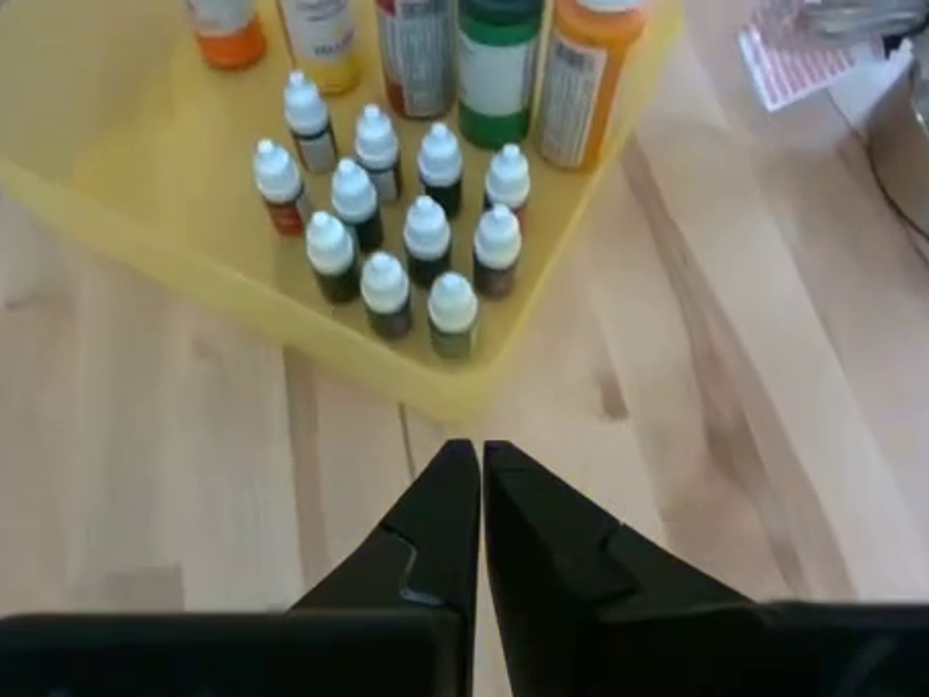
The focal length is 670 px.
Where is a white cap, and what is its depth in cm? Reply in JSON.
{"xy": [500, 227], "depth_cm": 24.1}
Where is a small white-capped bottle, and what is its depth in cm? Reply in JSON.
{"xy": [304, 104], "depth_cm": 27.6}
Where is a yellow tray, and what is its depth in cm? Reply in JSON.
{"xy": [78, 102], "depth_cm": 31.8}
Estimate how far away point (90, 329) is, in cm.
28.4
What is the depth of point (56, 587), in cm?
24.1
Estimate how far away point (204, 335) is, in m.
0.280
